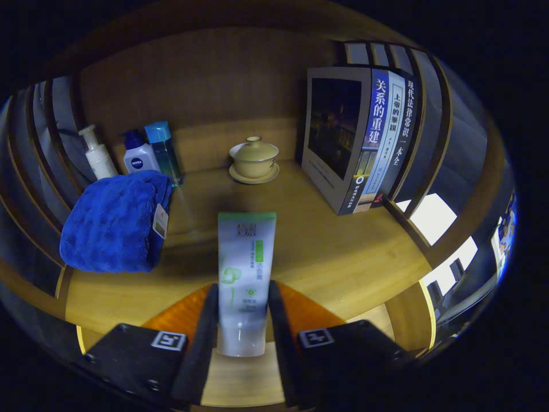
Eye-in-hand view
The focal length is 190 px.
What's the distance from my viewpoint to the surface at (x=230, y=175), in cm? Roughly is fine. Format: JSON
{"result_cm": 36}

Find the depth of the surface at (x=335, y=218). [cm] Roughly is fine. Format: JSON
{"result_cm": 28}

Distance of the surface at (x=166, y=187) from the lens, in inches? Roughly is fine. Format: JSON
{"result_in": 10}

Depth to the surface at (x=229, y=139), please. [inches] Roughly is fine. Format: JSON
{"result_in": 14}

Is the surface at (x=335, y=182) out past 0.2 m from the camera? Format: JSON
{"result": true}

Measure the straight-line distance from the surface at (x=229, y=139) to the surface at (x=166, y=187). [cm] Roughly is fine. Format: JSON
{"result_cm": 17}

